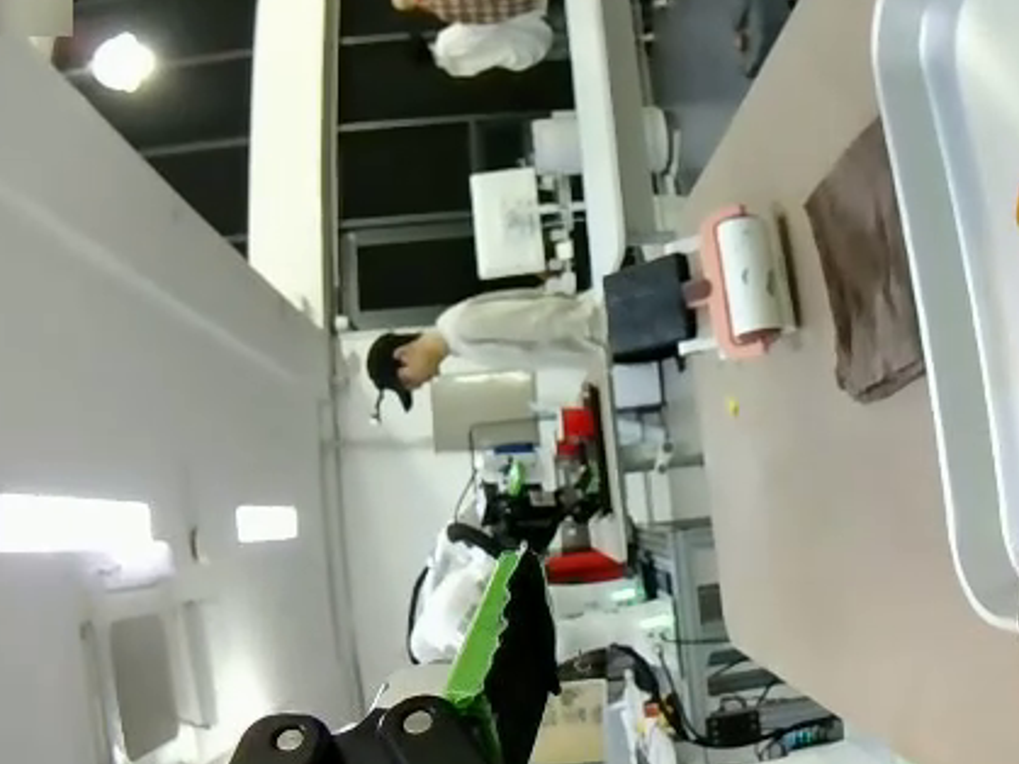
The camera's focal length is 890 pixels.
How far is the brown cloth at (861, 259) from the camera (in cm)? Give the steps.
True span ≈ 16.9 cm
Edges: (842, 156), (887, 396)
Span in the image = √((887 - 842)² + (396 - 156)²) = 244 px
Distance from the camera = focal length · true span / span in the image = 890 · 16.9 / 244 = 61.6 cm
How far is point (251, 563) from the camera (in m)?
4.081
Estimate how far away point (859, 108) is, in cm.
58.1
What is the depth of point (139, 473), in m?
3.028
